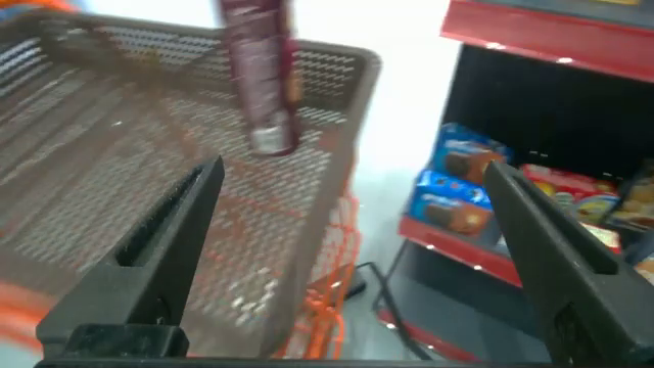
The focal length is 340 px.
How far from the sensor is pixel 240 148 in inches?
16.57

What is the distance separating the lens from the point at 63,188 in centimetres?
39.2

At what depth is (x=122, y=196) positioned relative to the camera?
390mm

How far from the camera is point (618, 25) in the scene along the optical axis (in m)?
0.31

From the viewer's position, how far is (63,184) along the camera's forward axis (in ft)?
1.29

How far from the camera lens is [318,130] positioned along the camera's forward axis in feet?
1.43
